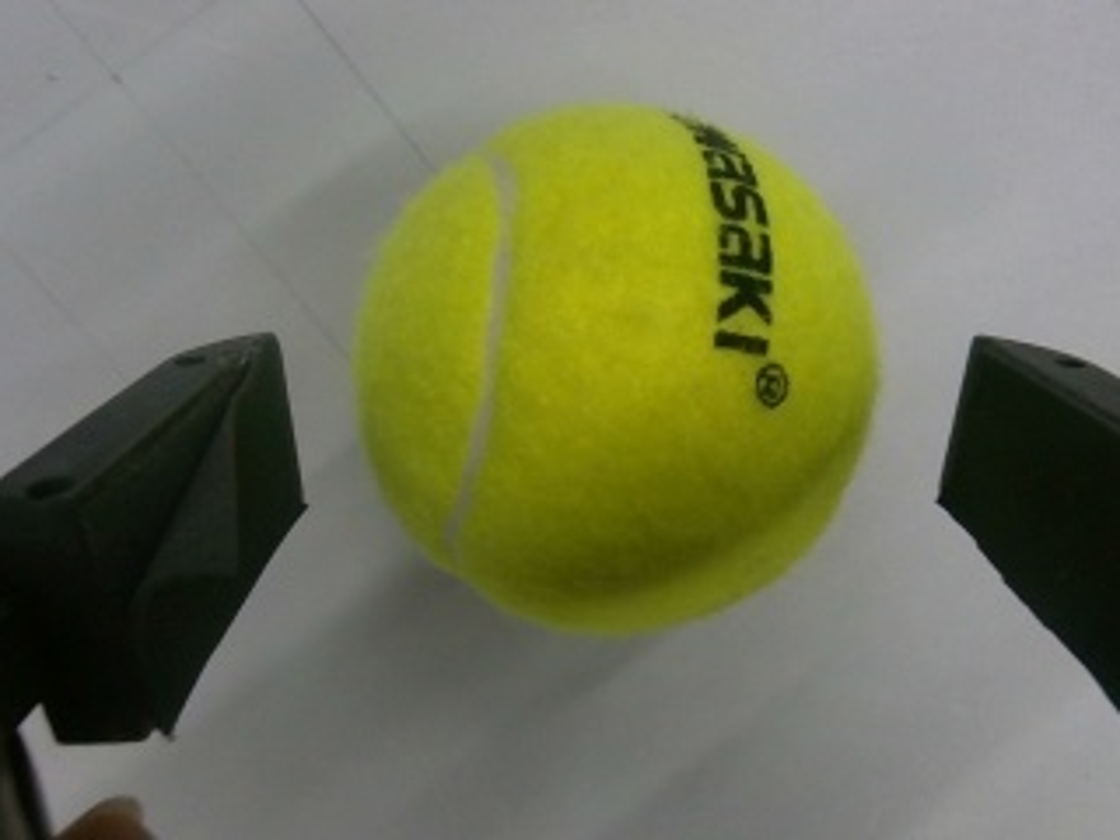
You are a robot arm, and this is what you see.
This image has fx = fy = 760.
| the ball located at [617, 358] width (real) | 2 in |
